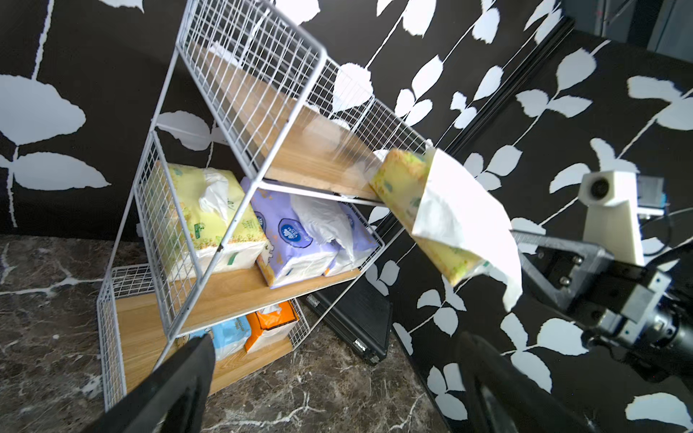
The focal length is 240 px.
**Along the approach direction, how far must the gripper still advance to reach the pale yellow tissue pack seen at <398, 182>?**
Around 15.9 cm forward.

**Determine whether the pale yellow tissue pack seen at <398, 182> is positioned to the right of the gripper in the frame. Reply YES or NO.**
YES

